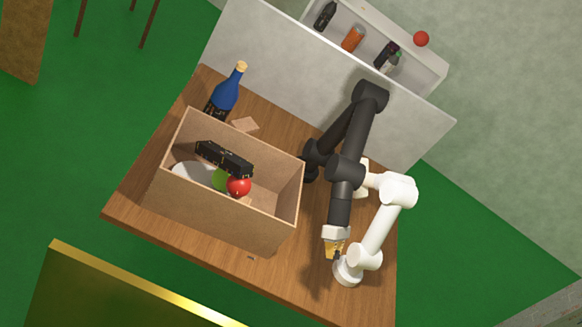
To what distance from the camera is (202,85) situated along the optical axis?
5.704 feet

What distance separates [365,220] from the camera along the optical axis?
170.6 cm

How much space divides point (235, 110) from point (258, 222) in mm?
584

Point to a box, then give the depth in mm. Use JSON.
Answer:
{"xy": [224, 159], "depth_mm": 1289}

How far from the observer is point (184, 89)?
167.9 cm

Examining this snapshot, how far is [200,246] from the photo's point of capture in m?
1.31

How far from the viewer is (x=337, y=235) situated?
1.21m

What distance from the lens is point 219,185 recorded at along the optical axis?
1.40 m

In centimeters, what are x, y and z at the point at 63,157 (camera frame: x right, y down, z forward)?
(-108.1, -2.7, 234.0)

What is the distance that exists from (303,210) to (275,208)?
0.363ft

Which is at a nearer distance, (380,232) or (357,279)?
(380,232)

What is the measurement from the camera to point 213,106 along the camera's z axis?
1.47 m

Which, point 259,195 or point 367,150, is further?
point 367,150

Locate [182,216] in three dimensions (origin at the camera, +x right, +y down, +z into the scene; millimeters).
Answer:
(-288, 142, 1303)

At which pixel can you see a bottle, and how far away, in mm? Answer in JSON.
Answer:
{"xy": [225, 94], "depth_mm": 1440}

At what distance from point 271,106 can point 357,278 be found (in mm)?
742

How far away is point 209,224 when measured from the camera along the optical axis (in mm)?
1312

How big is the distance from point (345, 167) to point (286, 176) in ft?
1.03

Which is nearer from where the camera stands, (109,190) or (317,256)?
(317,256)
